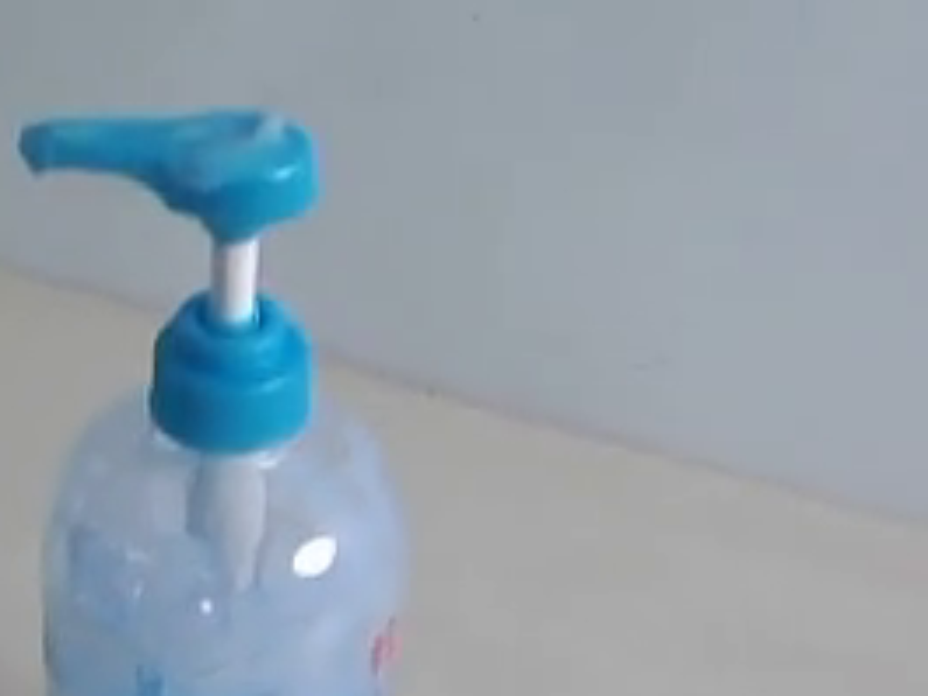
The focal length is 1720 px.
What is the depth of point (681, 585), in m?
0.654
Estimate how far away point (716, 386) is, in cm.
69.0
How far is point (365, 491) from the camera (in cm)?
39.9
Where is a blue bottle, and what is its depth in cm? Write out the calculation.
Pixel: (225, 564)
Endpoints: (44, 581), (405, 565)
Span in the image = sqrt((405 - 44)^2 + (581 - 565)^2) = 361 px
True span: about 8.4 cm
Distance from the camera = focal length * true span / span in the image = 1720 * 8.4 / 361 = 40.0 cm
